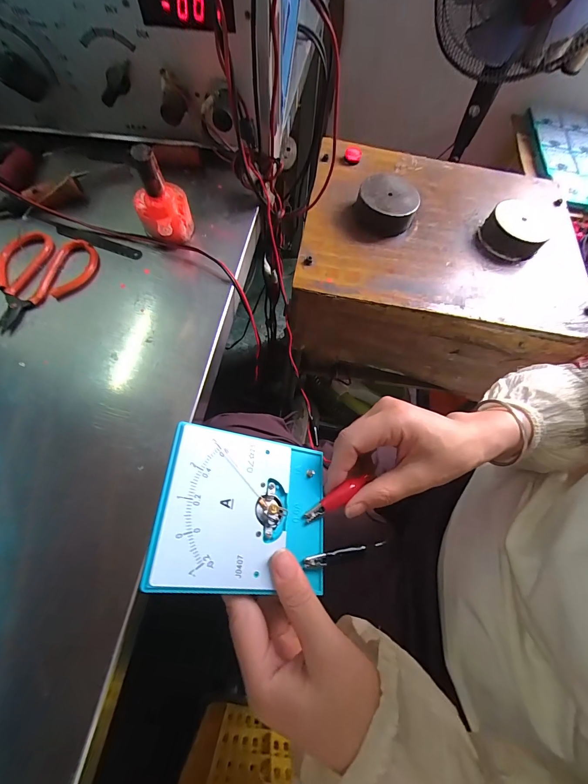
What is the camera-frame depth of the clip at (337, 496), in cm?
24.1
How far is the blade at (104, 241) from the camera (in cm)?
32.3
